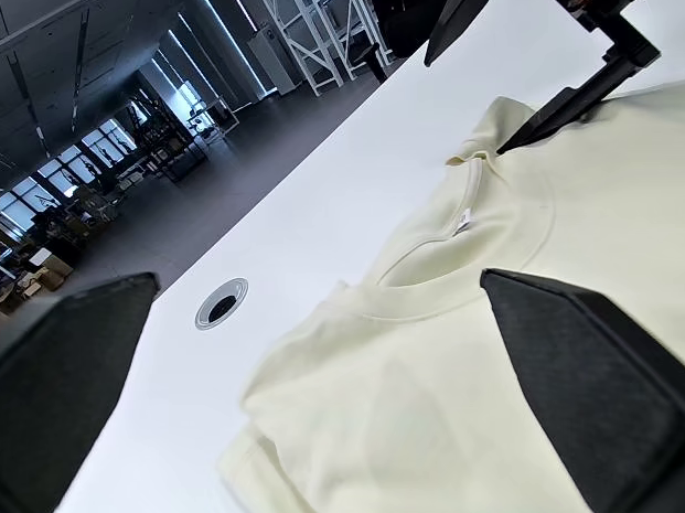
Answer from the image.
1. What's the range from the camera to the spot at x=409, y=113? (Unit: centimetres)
44.2 centimeters
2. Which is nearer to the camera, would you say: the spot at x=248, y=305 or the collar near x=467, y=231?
The collar near x=467, y=231
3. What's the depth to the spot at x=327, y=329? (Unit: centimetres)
22.2 centimeters
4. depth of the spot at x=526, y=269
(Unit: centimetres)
17.8 centimeters
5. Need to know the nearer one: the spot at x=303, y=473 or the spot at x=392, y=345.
The spot at x=303, y=473
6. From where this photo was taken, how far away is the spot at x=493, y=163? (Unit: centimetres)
25.7 centimeters
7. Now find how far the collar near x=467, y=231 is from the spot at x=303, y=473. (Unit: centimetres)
16.9 centimeters
